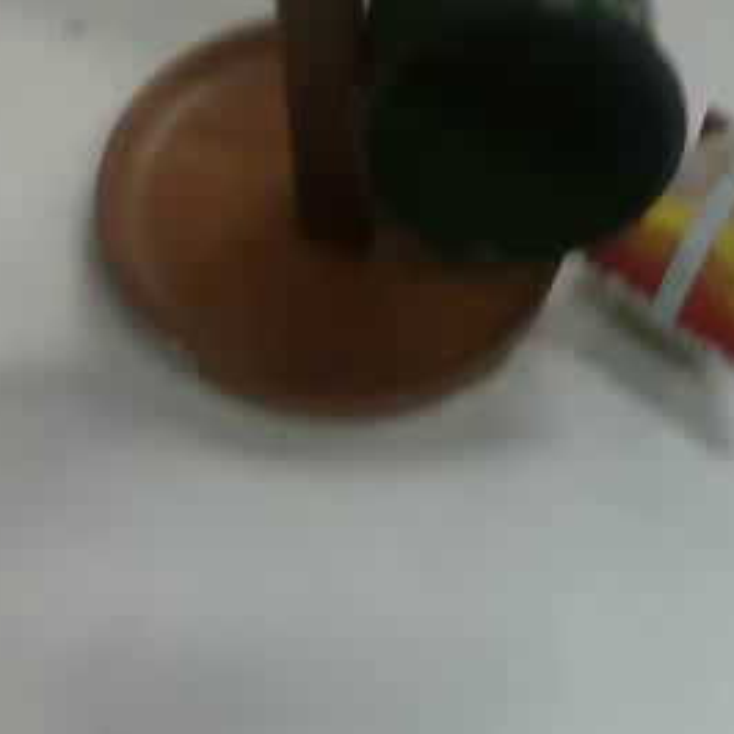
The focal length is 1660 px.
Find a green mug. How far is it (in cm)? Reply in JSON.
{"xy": [514, 117], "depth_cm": 47.8}
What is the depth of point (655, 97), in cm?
44.6
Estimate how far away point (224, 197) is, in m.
0.538
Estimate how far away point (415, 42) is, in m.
0.423
